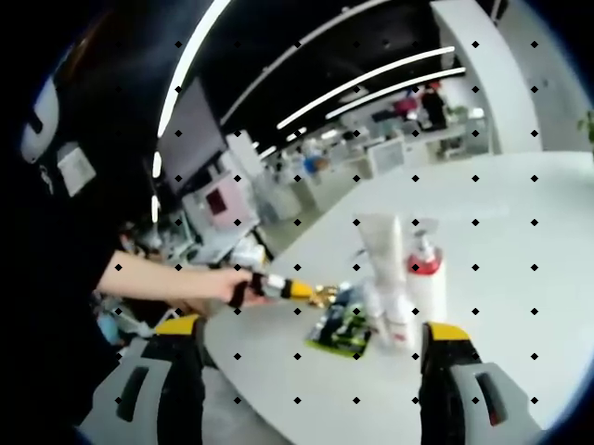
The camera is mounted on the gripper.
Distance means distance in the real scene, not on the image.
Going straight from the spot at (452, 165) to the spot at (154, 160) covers 4.434 m.
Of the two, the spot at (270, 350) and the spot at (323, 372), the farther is the spot at (270, 350).
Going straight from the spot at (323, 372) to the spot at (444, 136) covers 2.466 m.
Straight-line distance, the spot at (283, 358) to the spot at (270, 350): 0.040 m.
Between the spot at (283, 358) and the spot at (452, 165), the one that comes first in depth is the spot at (283, 358).
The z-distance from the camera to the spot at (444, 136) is 1.661 m.
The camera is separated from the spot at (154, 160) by 2.824 m.
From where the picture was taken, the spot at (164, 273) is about 0.300 m away.
